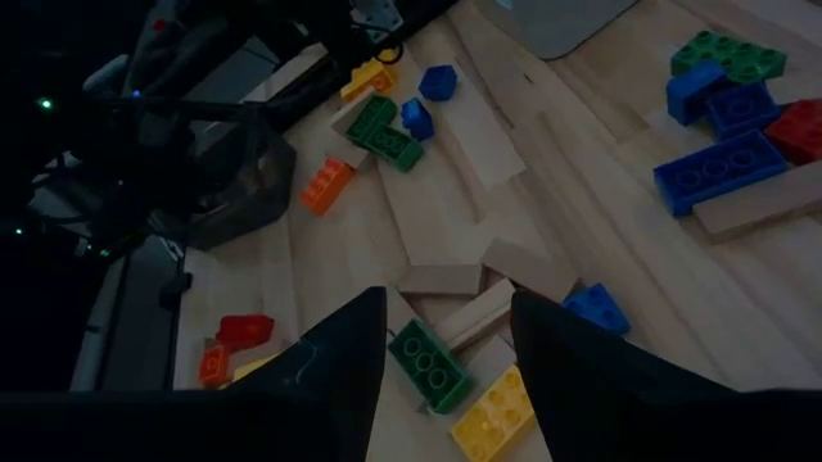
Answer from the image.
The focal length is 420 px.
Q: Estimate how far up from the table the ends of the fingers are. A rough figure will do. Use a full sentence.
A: The fingertips are 207mm off the table.
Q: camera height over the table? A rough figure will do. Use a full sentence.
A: The camera is 302mm above the table.
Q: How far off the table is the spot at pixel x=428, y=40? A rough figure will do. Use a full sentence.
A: Relative to the table, the height of the spot at pixel x=428, y=40 is 0mm.
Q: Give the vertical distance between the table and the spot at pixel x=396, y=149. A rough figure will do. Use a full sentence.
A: Relative to the table, the height of the spot at pixel x=396, y=149 is 19mm.
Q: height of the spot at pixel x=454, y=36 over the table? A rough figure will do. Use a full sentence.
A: Measured up from the table, the spot at pixel x=454, y=36 is at 0mm.
